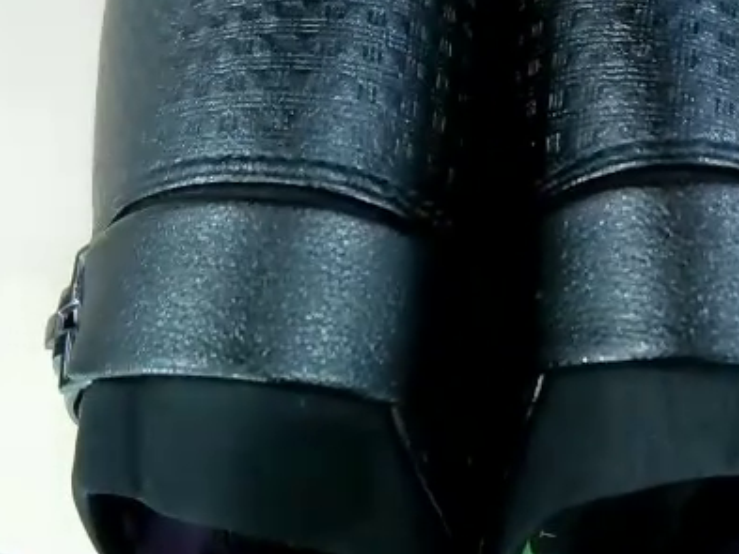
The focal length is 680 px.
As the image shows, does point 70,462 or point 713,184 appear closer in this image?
point 713,184

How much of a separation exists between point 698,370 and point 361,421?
46mm

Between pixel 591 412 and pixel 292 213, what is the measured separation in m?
0.049

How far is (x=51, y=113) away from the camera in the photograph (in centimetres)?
17.3

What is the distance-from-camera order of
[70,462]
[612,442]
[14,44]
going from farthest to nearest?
1. [70,462]
2. [14,44]
3. [612,442]

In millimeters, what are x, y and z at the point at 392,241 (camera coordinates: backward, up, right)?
(-97, 5, 3)

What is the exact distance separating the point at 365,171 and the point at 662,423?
5.4 centimetres

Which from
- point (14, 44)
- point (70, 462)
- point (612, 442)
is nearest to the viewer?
point (612, 442)

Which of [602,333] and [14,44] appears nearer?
[602,333]

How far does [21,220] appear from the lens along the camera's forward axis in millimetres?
186

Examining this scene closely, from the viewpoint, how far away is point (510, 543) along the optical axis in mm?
93

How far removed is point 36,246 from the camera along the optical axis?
188 mm

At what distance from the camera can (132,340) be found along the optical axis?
94 millimetres

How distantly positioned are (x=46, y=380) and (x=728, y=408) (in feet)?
0.651

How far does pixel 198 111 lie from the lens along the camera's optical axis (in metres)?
0.099

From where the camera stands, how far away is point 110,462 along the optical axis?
9.4 cm

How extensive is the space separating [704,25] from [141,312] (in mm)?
93

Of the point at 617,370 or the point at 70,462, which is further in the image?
the point at 70,462

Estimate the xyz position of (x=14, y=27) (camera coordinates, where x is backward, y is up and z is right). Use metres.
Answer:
(-0.166, 0.072, -0.101)

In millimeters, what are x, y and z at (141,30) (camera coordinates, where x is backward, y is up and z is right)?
(-107, 42, -39)

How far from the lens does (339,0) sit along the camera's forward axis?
98mm

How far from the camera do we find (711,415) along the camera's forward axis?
0.080 metres
